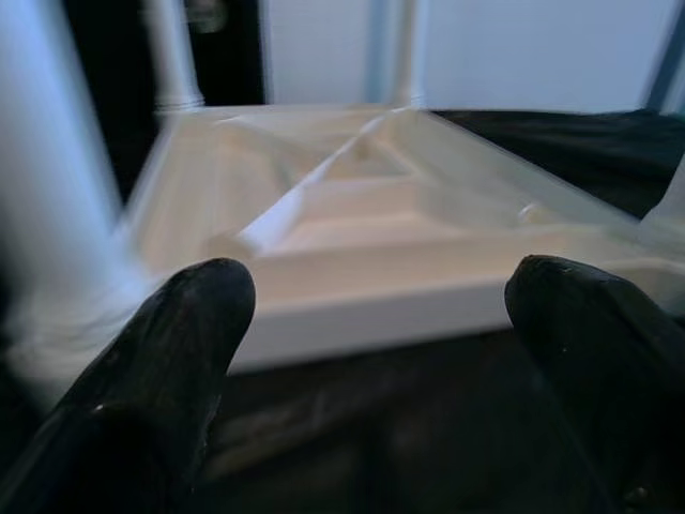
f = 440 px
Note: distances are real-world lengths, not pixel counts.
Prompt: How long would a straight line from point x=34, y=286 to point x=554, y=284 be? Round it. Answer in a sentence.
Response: Point x=34, y=286 and point x=554, y=284 sit about 17 cm from each other.

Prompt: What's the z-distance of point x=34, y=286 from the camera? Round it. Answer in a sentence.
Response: Point x=34, y=286 sits 16 cm from the camera.

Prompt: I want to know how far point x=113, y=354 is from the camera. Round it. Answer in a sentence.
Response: The distance from the camera to point x=113, y=354 is 6 cm.

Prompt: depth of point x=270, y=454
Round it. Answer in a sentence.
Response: Point x=270, y=454 is at a depth of 18 cm.

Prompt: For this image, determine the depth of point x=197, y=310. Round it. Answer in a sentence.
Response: Measured from the camera, point x=197, y=310 is 7 cm away.

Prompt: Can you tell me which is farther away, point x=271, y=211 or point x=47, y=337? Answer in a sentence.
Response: Between point x=271, y=211 and point x=47, y=337, the greater distance from the camera belongs to point x=271, y=211.

